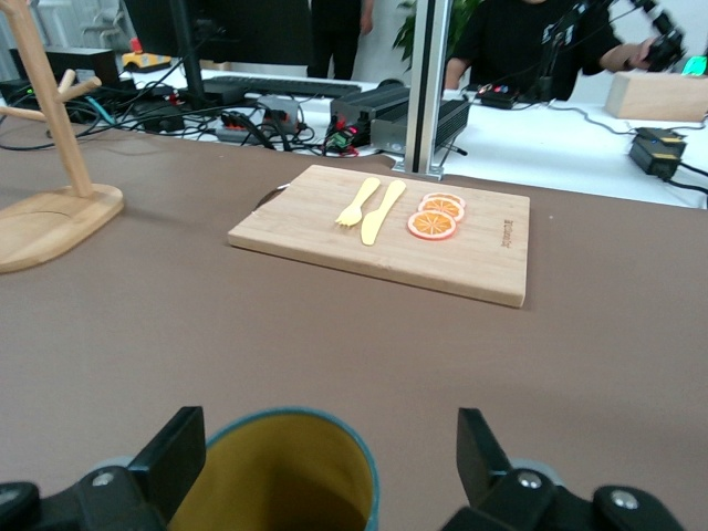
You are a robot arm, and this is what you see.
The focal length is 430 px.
- Current distance from fingertips to the cup at (290, 479)? No need to be exact. Write numbers in words.
- five centimetres
